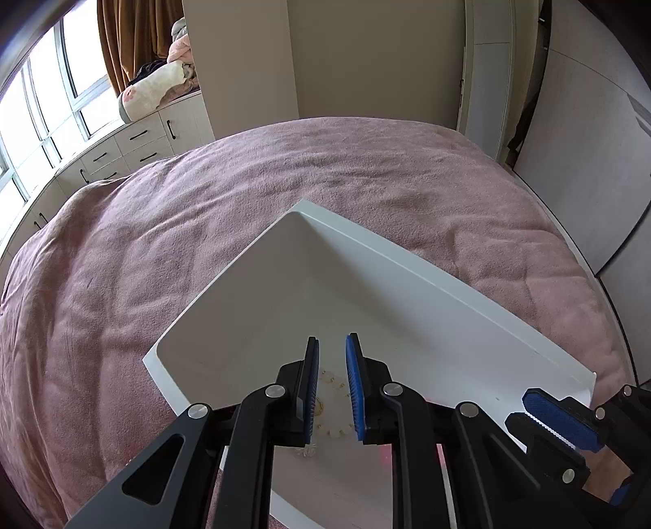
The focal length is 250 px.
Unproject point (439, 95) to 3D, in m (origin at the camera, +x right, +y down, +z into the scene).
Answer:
(0.548, -0.918, 0.889)

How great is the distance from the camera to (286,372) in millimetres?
93

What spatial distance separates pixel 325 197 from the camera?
1.040ft

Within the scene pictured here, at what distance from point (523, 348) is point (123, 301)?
1.409 ft

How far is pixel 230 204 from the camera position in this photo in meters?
0.332

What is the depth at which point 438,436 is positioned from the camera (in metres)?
0.063

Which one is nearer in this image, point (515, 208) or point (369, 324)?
point (369, 324)

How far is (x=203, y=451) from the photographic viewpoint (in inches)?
2.11

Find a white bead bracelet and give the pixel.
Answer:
[334, 432]

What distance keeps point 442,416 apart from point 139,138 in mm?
1673

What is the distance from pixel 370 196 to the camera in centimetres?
31.8

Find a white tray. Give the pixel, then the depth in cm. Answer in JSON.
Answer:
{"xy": [284, 309], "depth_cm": 24.4}

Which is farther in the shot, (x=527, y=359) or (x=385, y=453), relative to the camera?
(x=385, y=453)

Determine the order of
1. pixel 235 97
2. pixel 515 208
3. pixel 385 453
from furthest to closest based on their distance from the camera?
pixel 235 97 → pixel 515 208 → pixel 385 453

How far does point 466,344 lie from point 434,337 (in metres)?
0.031

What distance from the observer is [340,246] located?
0.190 m

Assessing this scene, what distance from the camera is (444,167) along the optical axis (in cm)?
36.2

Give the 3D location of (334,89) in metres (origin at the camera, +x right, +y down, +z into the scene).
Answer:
(0.027, -0.812, 0.831)

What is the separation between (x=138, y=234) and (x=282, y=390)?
0.407 meters
